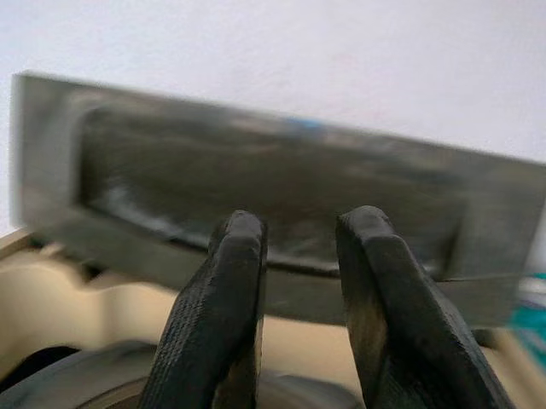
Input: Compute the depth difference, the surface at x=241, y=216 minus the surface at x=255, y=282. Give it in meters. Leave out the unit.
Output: 0.025
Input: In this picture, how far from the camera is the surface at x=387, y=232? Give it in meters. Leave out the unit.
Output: 0.075
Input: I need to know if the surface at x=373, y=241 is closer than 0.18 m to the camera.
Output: yep
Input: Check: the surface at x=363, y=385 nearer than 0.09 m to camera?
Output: yep
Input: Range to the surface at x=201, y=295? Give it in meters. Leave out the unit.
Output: 0.061
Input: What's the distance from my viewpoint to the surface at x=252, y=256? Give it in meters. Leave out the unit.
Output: 0.070
